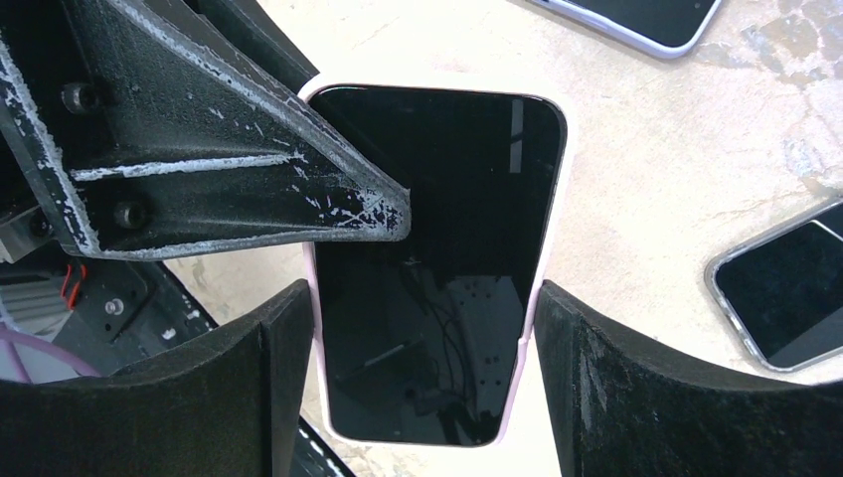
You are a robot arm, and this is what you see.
<question>I need to line up with the phone. How far sideways (mm)? Roughly is fine.</question>
<answer>right: 4 millimeters</answer>
